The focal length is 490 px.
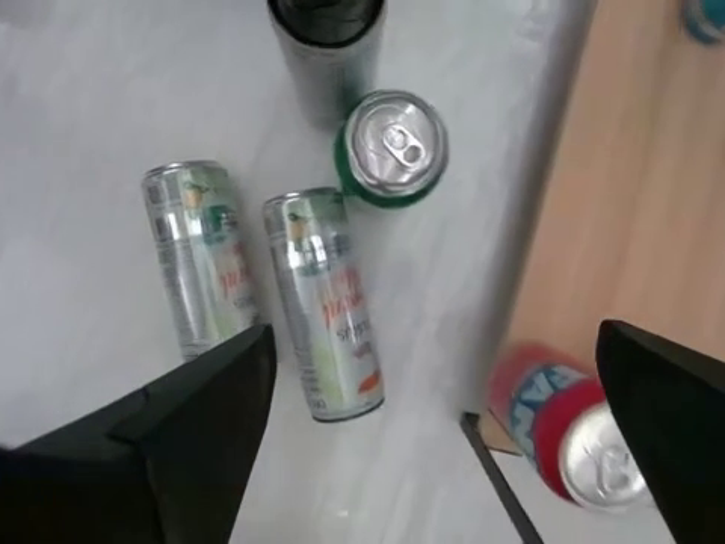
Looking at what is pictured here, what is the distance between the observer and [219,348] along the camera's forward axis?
3.74 inches

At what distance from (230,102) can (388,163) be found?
0.599 ft

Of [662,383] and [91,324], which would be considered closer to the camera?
[662,383]

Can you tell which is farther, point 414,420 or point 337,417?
point 414,420

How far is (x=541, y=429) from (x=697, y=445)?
0.175 m

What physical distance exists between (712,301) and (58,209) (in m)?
0.489

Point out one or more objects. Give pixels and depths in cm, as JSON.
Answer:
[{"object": "upright green can", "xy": [391, 147], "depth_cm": 25.2}, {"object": "black can", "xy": [327, 23], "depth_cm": 22.2}]

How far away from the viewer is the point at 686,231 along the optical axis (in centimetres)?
33.8

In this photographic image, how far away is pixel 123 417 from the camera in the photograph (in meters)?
0.069

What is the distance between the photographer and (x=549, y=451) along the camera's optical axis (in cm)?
22.8

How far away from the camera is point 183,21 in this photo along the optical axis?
0.373 meters

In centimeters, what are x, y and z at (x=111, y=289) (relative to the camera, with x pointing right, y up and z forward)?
(-19.0, -1.3, 38.1)

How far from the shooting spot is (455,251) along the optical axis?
383mm

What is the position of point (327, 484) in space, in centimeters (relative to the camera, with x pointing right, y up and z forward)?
(-2.8, -16.8, 38.9)

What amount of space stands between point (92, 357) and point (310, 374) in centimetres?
17.7

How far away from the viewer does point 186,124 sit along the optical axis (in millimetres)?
377

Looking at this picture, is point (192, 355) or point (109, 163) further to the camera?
point (109, 163)

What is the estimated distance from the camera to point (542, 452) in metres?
0.232
